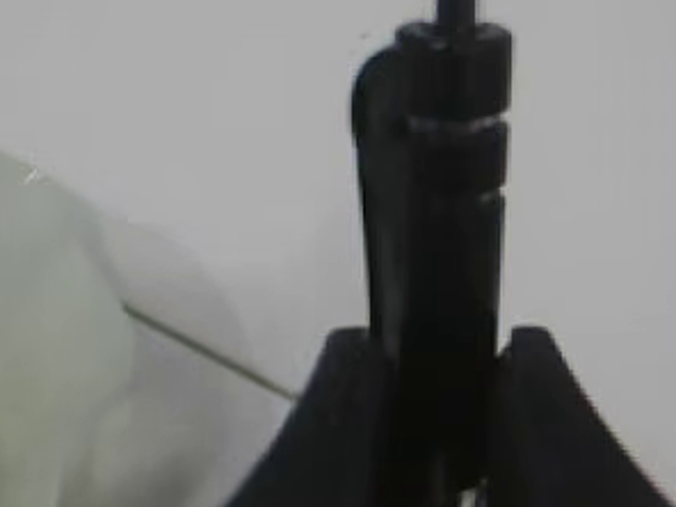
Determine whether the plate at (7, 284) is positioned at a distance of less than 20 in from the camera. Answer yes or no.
yes

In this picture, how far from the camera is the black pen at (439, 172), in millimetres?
105

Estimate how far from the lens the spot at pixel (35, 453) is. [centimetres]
34.4

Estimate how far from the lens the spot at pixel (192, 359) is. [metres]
0.408

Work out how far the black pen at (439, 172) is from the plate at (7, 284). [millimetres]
303

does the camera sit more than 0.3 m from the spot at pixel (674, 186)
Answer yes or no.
yes

